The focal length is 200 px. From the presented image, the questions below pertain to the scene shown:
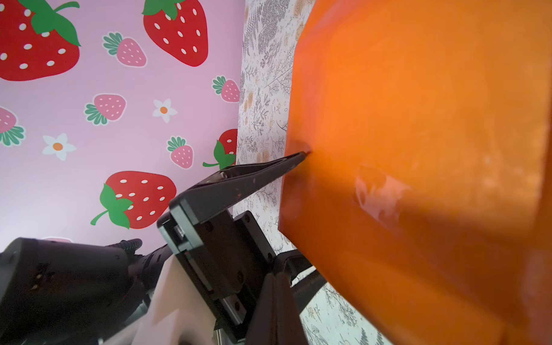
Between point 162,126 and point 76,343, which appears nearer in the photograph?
point 76,343

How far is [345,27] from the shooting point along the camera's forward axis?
0.291 ft

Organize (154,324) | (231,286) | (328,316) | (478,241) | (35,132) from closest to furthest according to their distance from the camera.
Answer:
(478,241)
(154,324)
(231,286)
(328,316)
(35,132)

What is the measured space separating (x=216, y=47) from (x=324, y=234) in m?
0.673

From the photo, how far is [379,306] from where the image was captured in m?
0.079

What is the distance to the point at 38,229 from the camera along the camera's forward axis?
0.521m

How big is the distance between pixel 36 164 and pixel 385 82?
75.7 cm

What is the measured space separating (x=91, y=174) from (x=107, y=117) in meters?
0.148

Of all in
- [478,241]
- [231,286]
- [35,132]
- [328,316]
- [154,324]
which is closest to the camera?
[478,241]

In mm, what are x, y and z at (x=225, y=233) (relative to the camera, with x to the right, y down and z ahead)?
(-38, 43, 155)

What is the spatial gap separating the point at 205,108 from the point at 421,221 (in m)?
0.661

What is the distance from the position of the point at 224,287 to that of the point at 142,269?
0.280 ft

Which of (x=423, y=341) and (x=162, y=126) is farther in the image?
(x=162, y=126)

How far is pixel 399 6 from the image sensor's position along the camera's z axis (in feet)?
0.196

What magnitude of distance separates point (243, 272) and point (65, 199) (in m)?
0.652

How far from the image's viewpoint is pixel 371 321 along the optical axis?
8.5 cm

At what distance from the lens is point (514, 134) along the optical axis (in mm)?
43

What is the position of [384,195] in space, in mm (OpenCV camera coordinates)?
(43, 9, 81)

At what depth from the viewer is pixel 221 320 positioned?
14.2cm

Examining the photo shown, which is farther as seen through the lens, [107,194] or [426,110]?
[107,194]

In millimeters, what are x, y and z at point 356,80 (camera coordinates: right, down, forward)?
(34, -36, 86)

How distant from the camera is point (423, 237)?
0.218 feet

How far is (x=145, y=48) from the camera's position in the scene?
549mm
